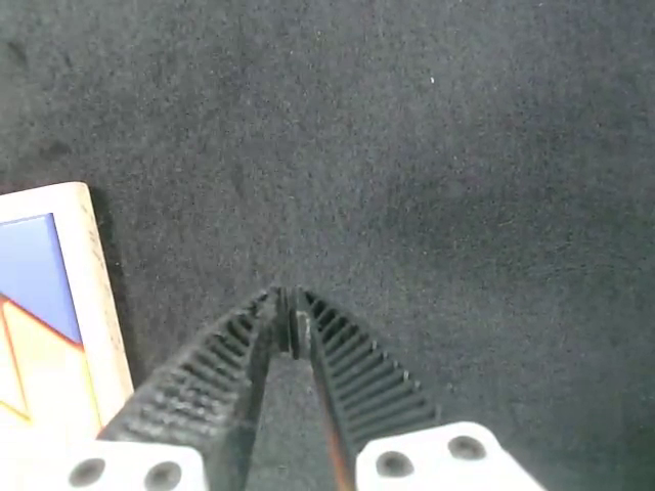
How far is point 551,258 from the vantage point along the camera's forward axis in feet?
0.540

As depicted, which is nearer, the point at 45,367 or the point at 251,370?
the point at 251,370

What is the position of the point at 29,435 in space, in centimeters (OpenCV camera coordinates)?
(-10.7, 7.2, 17.0)

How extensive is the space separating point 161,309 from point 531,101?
152mm

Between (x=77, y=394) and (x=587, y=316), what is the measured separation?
0.184 meters

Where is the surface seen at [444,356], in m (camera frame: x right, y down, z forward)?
(0.045, 0.043, 0.169)

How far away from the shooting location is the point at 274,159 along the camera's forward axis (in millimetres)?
168

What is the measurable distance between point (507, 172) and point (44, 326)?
0.173 metres

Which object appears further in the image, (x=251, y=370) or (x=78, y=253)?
(x=78, y=253)

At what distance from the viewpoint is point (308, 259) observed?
16.9cm

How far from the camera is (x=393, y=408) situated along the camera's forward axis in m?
0.088

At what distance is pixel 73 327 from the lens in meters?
0.167

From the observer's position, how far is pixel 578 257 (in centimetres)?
16.4

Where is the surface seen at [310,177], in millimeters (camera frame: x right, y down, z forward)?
(-4, -22, 168)

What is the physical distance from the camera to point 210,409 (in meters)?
0.088

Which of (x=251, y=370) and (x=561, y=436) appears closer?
(x=251, y=370)

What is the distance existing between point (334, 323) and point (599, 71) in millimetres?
129

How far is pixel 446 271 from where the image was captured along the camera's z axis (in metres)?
0.167

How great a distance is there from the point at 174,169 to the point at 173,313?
5.3 cm

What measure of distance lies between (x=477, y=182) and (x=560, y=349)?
2.61 inches

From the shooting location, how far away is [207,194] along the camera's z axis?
0.170 meters
